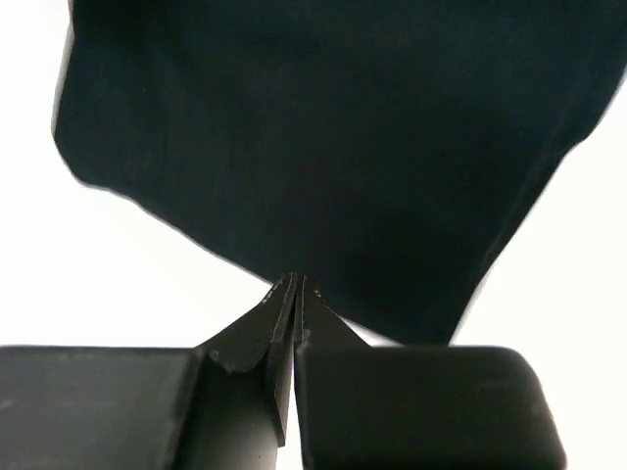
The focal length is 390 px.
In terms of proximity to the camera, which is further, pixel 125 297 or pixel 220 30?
pixel 125 297

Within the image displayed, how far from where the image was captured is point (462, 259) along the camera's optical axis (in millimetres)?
221

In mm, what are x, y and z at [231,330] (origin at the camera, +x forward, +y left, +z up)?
(88, 19, -21)

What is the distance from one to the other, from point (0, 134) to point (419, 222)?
36.2cm

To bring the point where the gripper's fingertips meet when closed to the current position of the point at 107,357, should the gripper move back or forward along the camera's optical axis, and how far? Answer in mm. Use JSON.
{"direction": "back", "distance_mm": 116}

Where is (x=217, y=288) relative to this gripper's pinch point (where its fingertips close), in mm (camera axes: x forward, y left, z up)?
(154, 70, -21)

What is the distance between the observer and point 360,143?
0.21 metres

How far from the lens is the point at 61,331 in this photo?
1.355 ft

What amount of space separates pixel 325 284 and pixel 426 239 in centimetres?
7.4

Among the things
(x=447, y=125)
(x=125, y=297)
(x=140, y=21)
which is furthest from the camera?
(x=125, y=297)

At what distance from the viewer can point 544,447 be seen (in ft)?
0.10

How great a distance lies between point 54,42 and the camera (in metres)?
0.27

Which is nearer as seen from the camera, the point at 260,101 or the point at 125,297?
the point at 260,101

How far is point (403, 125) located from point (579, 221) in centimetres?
10.3

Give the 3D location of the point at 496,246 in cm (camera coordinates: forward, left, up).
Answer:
(21.1, -10.1, -0.3)

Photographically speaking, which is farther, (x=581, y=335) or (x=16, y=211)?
(x=16, y=211)

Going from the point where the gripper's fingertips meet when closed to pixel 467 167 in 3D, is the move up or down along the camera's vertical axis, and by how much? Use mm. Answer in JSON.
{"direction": "up", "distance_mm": 55}

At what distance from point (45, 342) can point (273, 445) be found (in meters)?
0.47

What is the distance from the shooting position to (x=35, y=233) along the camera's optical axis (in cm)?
36.6

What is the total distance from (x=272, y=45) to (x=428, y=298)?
0.17 meters

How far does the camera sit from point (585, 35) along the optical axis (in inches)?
6.42

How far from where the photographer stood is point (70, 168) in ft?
1.02

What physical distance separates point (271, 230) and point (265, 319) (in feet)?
0.55

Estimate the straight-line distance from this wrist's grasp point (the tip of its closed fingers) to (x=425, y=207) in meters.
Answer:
0.10

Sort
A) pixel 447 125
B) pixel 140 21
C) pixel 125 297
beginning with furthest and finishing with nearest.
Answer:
pixel 125 297, pixel 140 21, pixel 447 125

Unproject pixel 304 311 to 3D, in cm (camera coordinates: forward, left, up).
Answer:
(10.1, 0.3, -1.9)

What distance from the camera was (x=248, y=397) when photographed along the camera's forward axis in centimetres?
4.9
